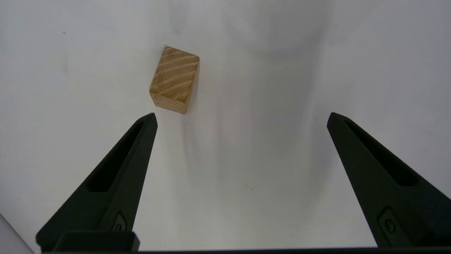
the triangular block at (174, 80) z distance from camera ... 0.16 metres.
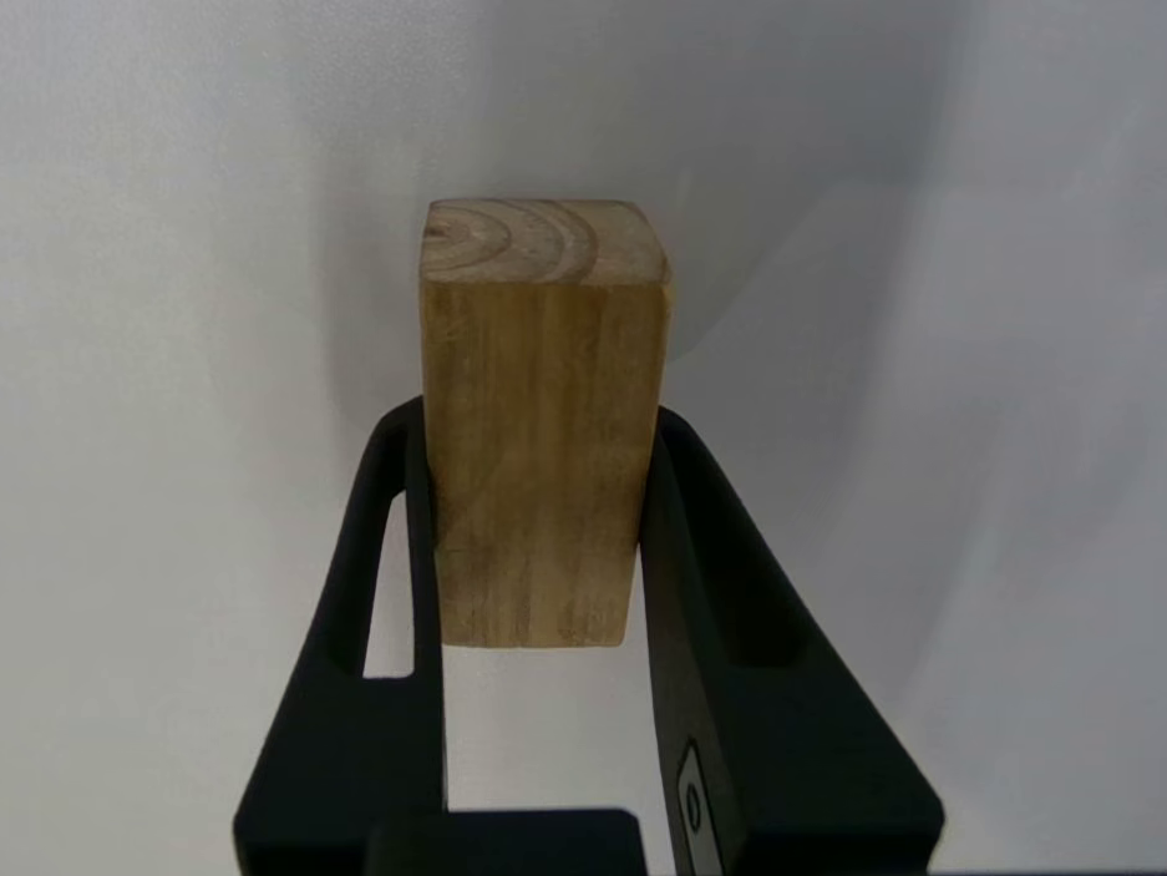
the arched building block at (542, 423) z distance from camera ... 0.10 metres.
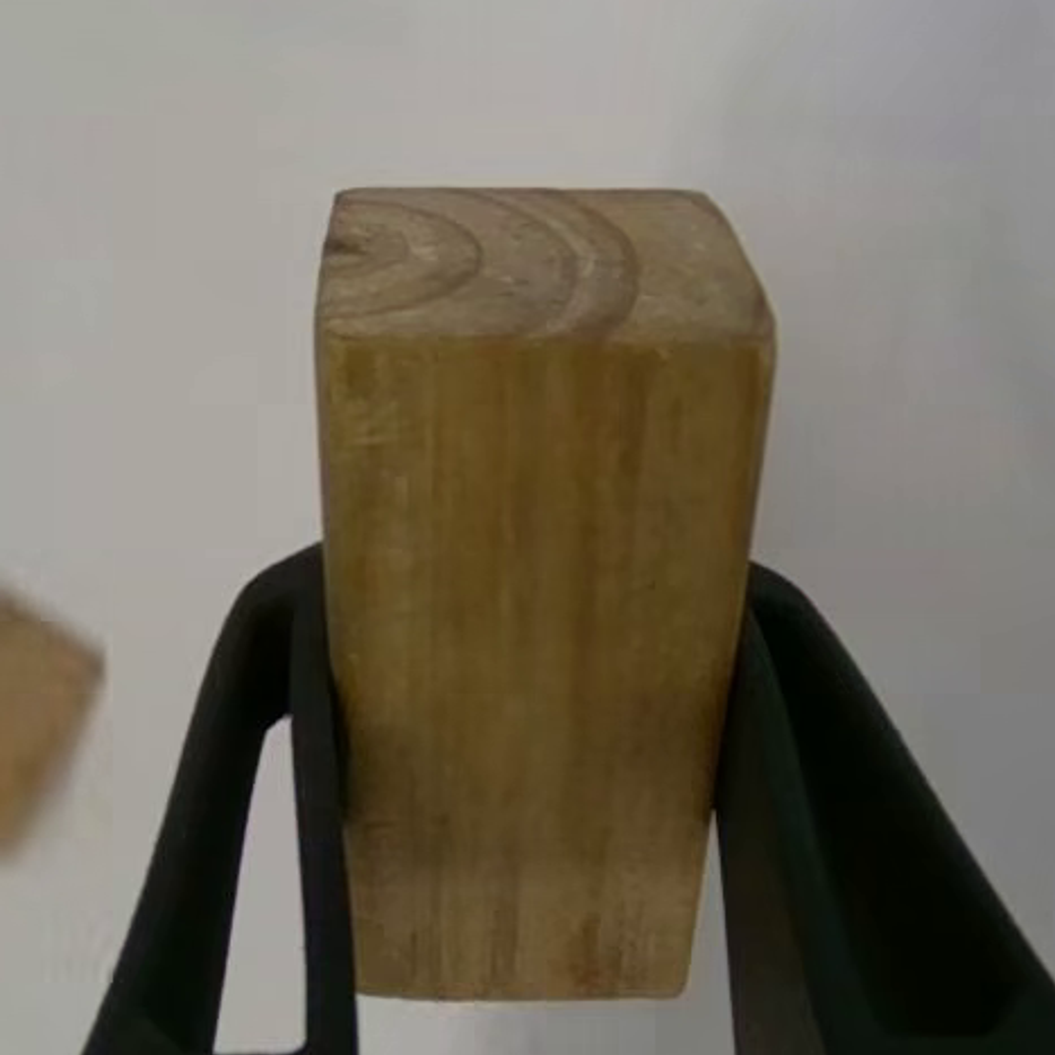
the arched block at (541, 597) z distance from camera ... 0.10 metres.
